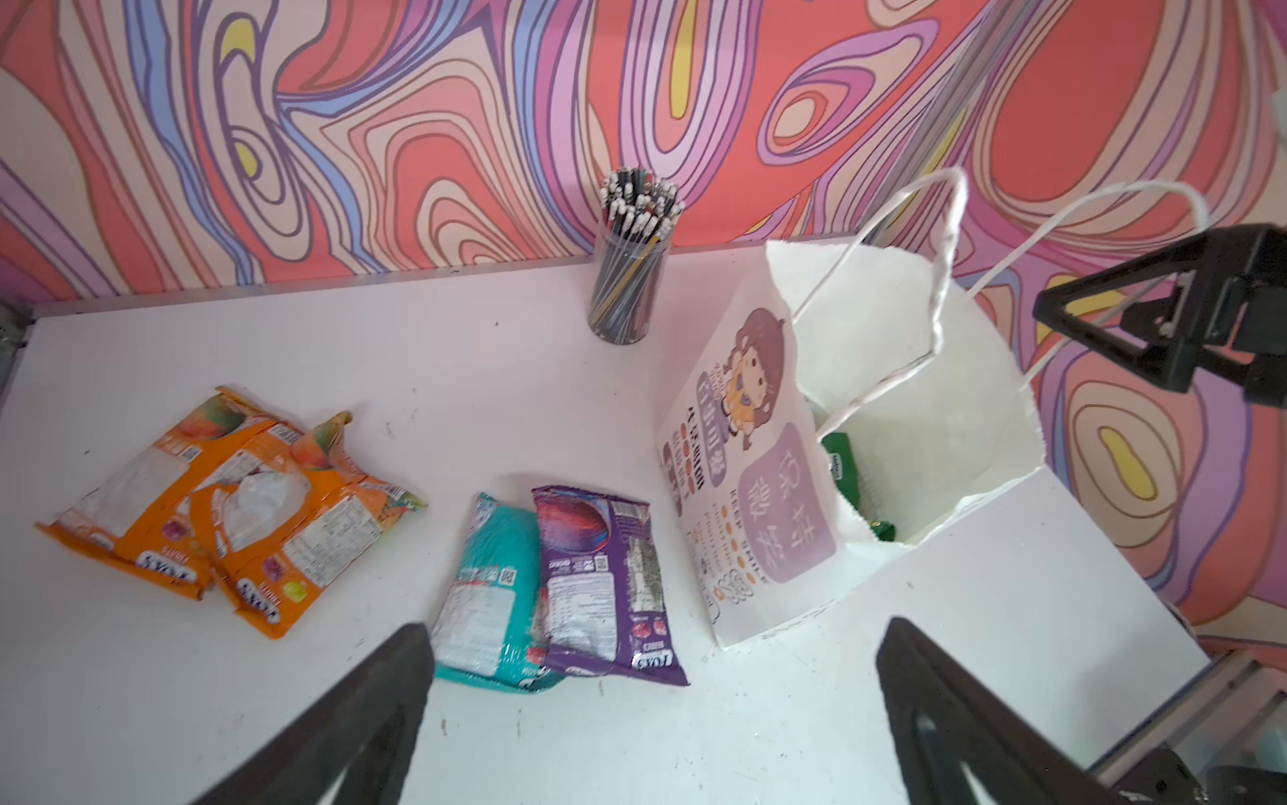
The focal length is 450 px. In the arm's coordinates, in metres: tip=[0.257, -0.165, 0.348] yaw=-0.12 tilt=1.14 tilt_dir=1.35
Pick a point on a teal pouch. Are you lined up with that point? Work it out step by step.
Teal pouch: pixel (487, 579)
Spot straight below the gripper: (556, 741)
Error right in the picture ≈ -0.070 m
Error up in the picture ≈ 0.101 m
Picture right, in the arm's axes = (cos(yaw), sin(yaw)) = (cos(-0.12), sin(-0.12)) = (0.993, -0.120)
Picture up, in the arm's axes = (-sin(yaw), cos(yaw)) = (0.120, 0.993)
Move = error right · picture right + error up · picture up = -0.070 · (0.993, -0.120) + 0.101 · (0.120, 0.993) = (-0.057, 0.109) m
Goal = tip + move = (0.257, -0.165) + (-0.057, 0.109) = (0.200, -0.056) m
Length of the move = √((-0.057)² + 0.109²) = 0.123 m
Lined up (within 0.02 m)? 0.123 ≥ 0.02, so no
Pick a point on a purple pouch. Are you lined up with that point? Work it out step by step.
Purple pouch: pixel (598, 579)
Spot straight below the gripper: (556, 741)
Error right in the picture ≈ 0.020 m
Error up in the picture ≈ 0.098 m
Picture right, in the arm's axes = (cos(yaw), sin(yaw)) = (cos(-0.12), sin(-0.12)) = (0.993, -0.120)
Picture up, in the arm's axes = (-sin(yaw), cos(yaw)) = (0.120, 0.993)
Move = error right · picture right + error up · picture up = 0.020 · (0.993, -0.120) + 0.098 · (0.120, 0.993) = (0.032, 0.095) m
Goal = tip + move = (0.257, -0.165) + (0.032, 0.095) = (0.289, -0.070) m
Length of the move = √(0.032² + 0.095²) = 0.100 m
Lined up (within 0.02 m)? 0.100 ≥ 0.02, so no
